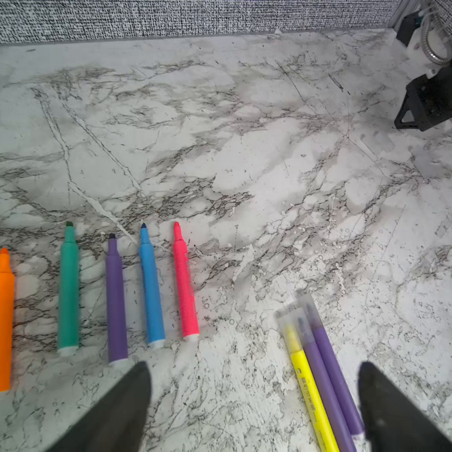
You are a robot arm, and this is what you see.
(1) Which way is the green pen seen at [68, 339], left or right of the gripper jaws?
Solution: left
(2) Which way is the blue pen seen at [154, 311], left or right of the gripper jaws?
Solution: left
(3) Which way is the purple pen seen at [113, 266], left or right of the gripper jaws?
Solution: left
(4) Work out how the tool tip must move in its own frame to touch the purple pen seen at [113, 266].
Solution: left 13.7 centimeters, down 5.5 centimeters and forward 14.6 centimeters
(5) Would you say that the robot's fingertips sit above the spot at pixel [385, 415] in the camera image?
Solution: yes
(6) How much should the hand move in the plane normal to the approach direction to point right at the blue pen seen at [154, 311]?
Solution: left 9.2 centimeters and down 8.5 centimeters
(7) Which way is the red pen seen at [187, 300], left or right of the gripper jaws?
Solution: left
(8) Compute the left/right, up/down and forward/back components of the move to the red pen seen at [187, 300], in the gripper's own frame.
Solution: left 6.4 centimeters, down 8.4 centimeters and forward 13.2 centimeters
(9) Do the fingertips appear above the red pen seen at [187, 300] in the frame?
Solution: no
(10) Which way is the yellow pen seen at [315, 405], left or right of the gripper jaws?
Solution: right
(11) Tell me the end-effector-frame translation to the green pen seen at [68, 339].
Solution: left 15.8 centimeters, down 8.9 centimeters and forward 9.1 centimeters
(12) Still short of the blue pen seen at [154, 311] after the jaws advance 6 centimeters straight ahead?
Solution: yes
